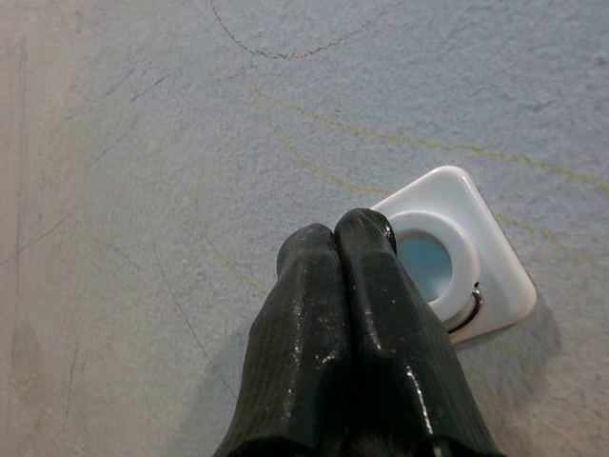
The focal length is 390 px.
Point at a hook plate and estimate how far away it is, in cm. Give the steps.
Position in the image: (455, 258)
Edges: (412, 182), (502, 328)
Size in the image = sqrt((502 - 412)**2 + (328 - 182)**2) = 172 px
True size ~ 4.1 cm
Depth = focal length * true size / size in the image = 390 * 4.1 / 172 = 9.3 cm
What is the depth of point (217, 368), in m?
0.144
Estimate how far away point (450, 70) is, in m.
0.099
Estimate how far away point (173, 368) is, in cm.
15.7
